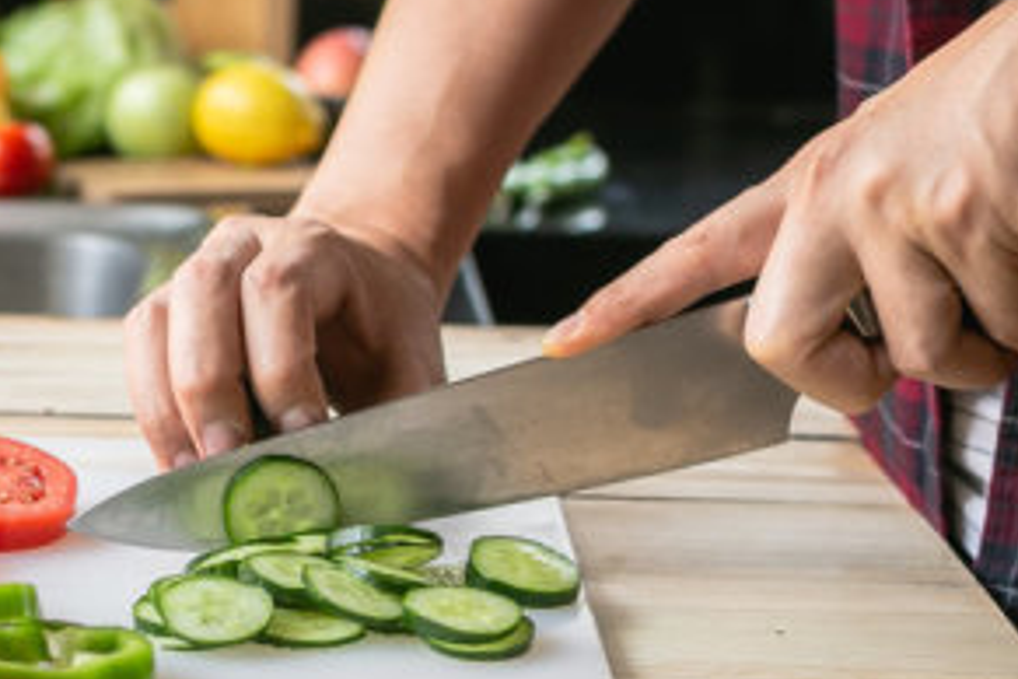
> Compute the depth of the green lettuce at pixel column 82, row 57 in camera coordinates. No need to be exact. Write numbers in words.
two thousand ten millimetres
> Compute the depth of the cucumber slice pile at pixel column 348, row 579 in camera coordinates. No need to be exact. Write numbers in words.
nine hundred sixty-seven millimetres
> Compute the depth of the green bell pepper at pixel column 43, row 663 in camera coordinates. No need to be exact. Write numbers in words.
nine hundred twelve millimetres
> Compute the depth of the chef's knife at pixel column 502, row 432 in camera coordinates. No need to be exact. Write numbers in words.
one thousand forty-eight millimetres
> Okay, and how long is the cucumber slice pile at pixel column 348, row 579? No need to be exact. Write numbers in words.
one hundred nineteen millimetres
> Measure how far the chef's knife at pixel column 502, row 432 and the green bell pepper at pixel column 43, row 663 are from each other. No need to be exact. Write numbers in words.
two hundred millimetres
